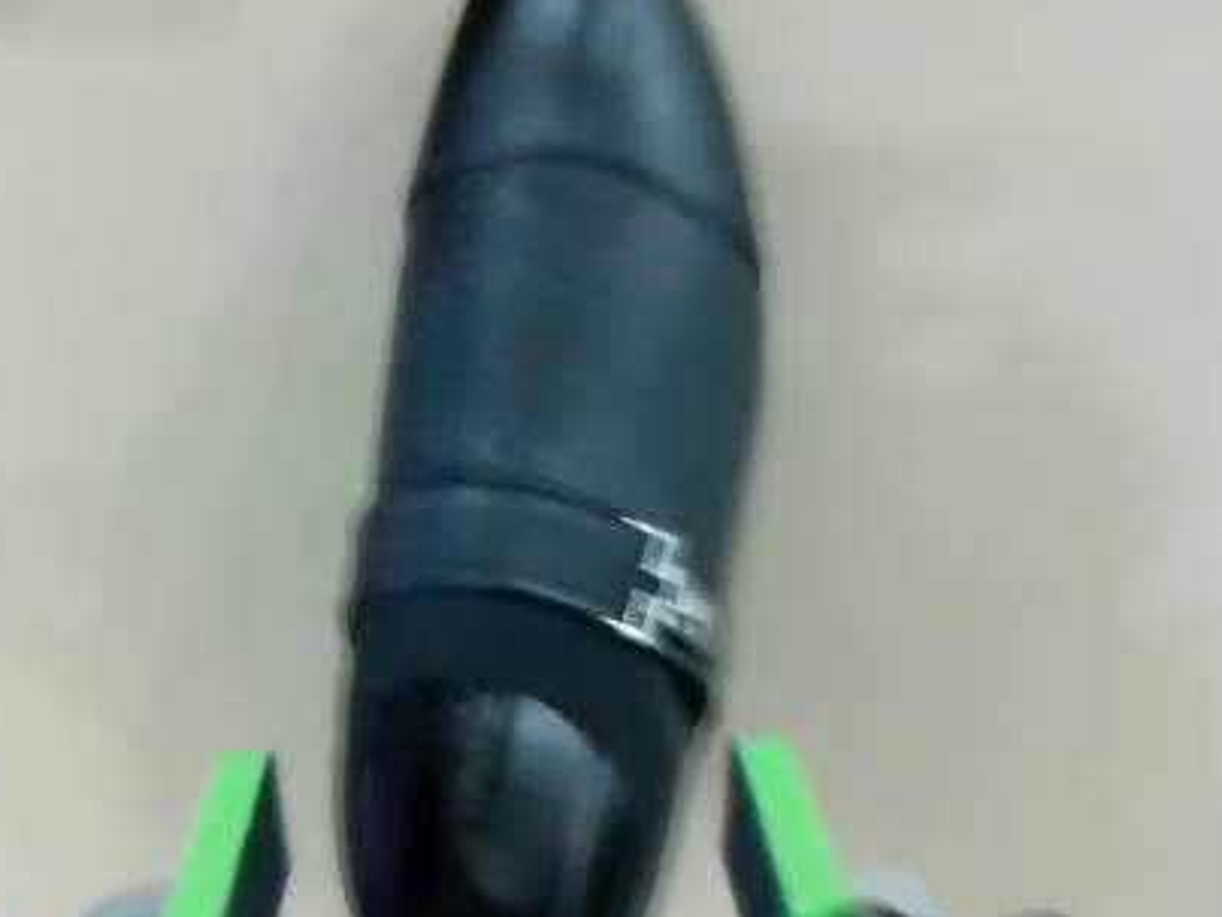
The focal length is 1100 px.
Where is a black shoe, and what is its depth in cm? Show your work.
Position in the image: (573, 367)
Opposite edges: (378, 476), (732, 528)
Apparent span = √((732 − 378)² + (528 − 476)²) = 358 px
True span ≈ 7.7 cm
Depth = focal length × true span / apparent span = 1100 × 7.7 / 358 = 23.7 cm
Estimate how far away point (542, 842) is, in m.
0.20
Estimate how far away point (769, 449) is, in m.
0.28
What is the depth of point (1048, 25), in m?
0.24
